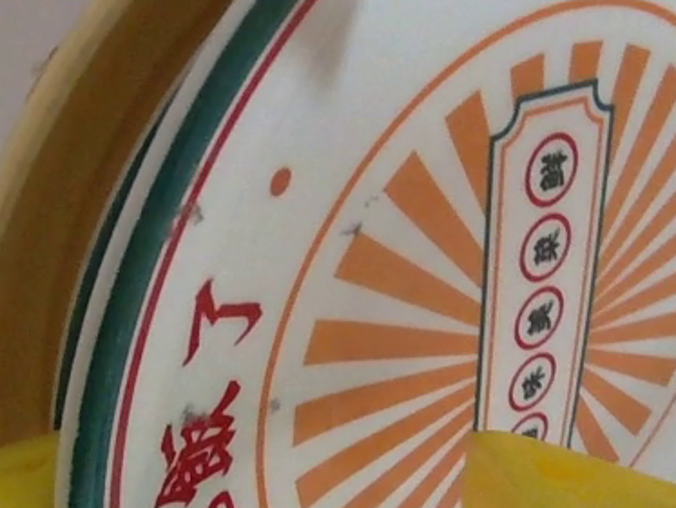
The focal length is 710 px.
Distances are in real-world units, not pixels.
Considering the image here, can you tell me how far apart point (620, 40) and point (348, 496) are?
7.9 centimetres

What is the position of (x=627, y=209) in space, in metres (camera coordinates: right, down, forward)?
(0.050, -0.008, 0.126)

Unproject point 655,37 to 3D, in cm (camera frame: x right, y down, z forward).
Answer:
(4.9, -3.3, 11.2)

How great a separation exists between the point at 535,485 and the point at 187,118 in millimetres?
52

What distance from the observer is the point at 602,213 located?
122 millimetres

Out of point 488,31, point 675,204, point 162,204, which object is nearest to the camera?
point 162,204

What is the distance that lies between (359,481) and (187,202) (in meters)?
0.059

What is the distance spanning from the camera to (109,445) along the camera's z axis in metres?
0.071

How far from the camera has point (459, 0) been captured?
0.277ft

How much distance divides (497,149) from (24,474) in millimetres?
73

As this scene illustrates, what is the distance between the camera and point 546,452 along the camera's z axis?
85mm

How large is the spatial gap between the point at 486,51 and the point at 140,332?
0.182 feet

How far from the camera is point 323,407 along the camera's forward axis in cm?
9.6

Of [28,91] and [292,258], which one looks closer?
[292,258]

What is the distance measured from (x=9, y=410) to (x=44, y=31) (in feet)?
0.186

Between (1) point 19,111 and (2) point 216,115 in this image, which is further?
(1) point 19,111

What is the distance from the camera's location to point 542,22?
9.5 cm

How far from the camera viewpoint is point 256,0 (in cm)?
6.6

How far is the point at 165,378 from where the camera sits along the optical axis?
7.4 cm

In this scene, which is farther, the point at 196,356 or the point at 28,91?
the point at 28,91

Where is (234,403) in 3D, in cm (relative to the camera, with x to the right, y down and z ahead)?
(-1.2, 1.8, 8.4)

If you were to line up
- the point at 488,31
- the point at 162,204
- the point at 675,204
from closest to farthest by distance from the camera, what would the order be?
the point at 162,204, the point at 488,31, the point at 675,204

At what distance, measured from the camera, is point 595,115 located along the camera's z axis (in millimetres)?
111
